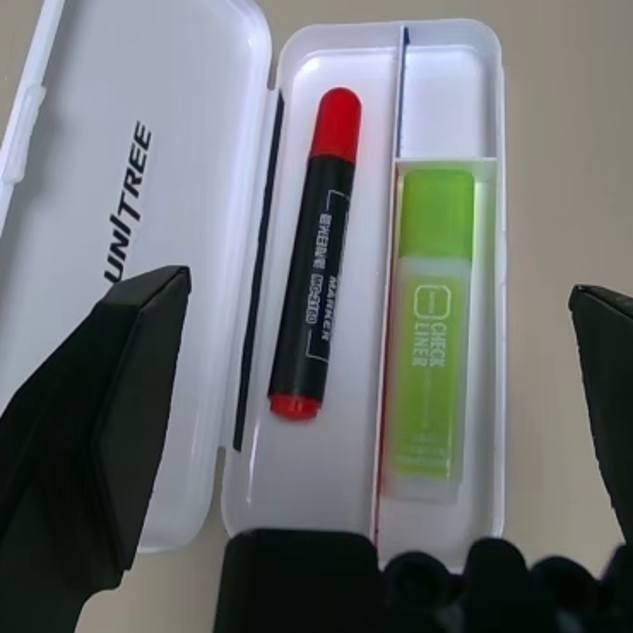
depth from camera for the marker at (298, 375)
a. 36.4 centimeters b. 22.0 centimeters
b

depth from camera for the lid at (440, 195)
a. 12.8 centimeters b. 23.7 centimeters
b

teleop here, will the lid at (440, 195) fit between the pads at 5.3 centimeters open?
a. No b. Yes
b

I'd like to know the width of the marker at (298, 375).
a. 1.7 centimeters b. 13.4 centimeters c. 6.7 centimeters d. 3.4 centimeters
a

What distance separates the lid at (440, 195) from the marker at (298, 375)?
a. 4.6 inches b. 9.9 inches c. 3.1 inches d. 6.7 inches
c

